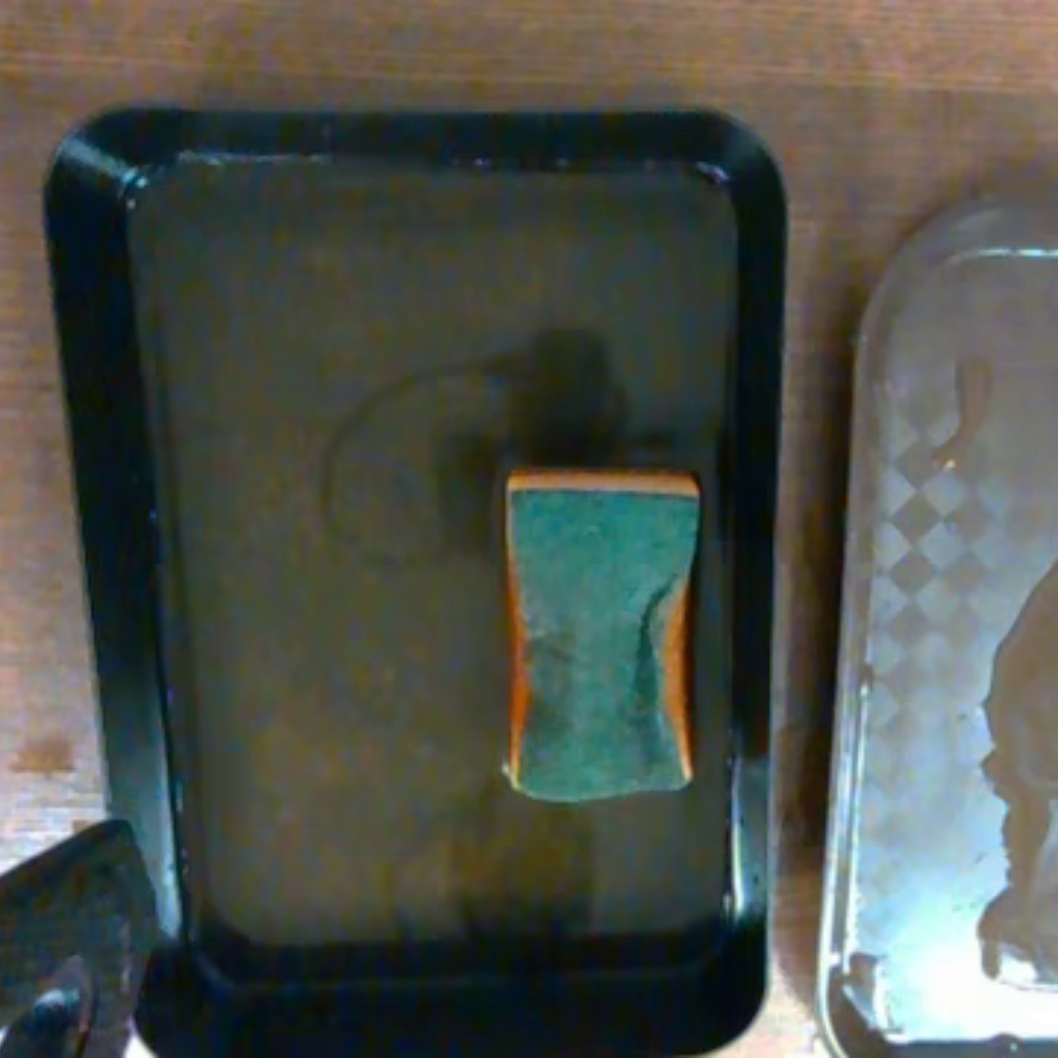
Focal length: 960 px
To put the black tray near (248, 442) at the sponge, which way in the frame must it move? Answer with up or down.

down

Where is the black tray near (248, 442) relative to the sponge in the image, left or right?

left

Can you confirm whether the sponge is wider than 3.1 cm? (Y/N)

Y

